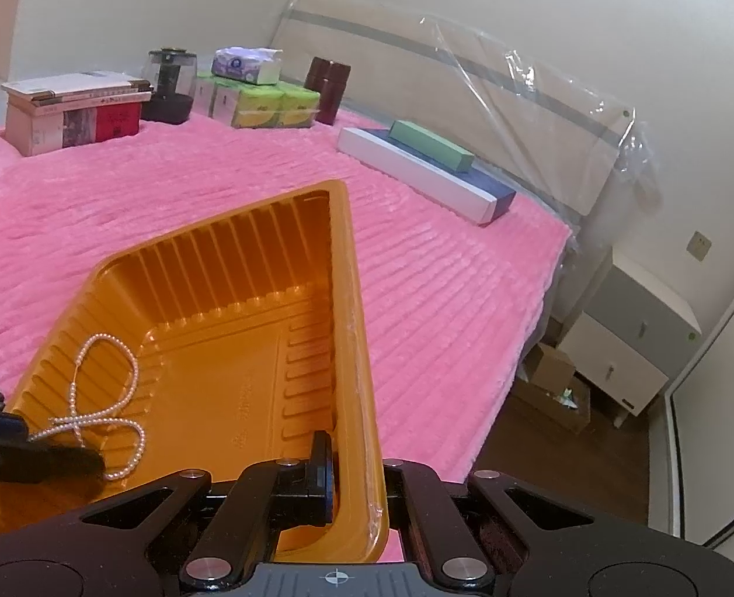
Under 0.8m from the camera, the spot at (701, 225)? no
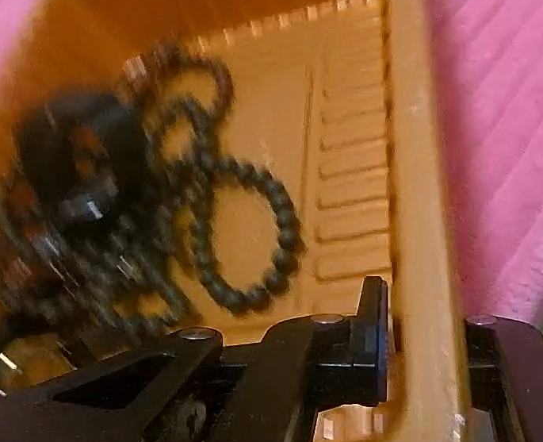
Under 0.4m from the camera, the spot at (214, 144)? yes
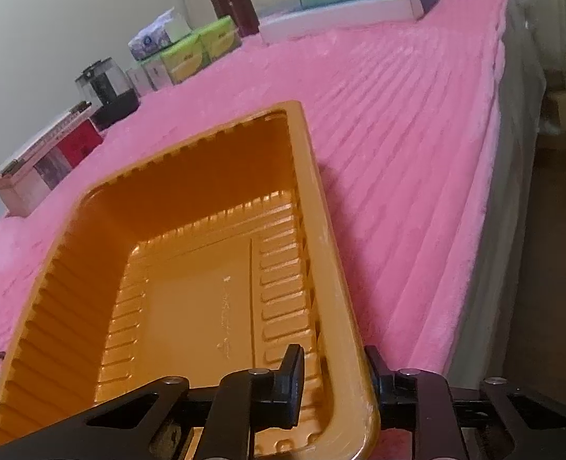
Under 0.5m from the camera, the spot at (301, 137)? yes
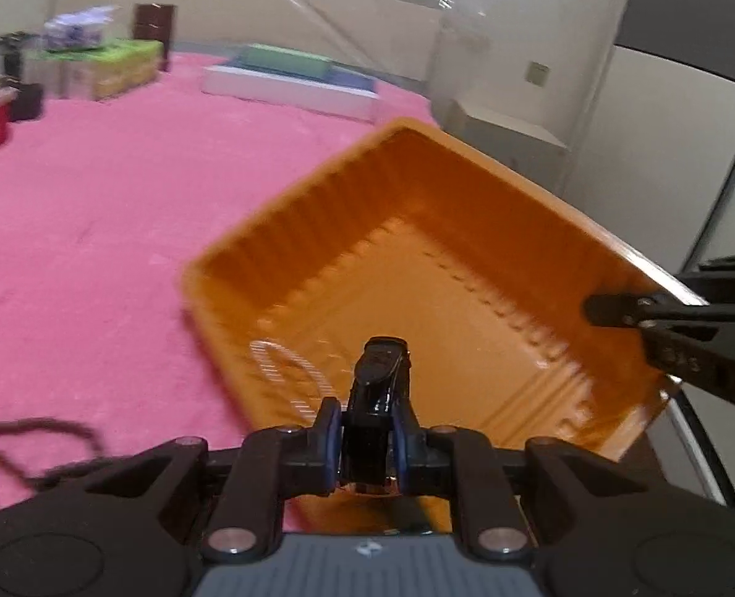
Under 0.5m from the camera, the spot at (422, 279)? yes
